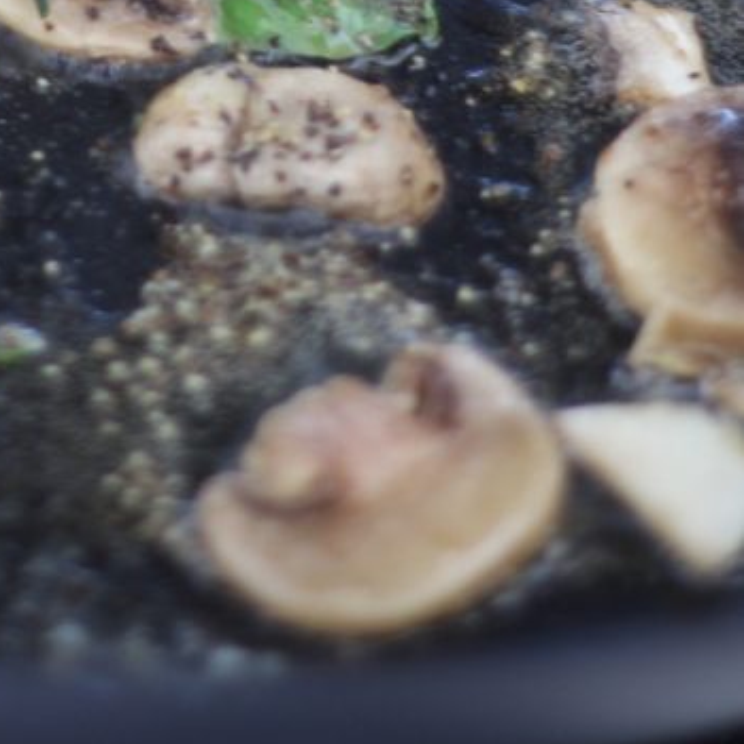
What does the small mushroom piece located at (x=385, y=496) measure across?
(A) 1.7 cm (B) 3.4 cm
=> (B)
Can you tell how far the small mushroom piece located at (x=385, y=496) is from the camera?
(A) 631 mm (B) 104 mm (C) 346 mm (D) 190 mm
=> (C)
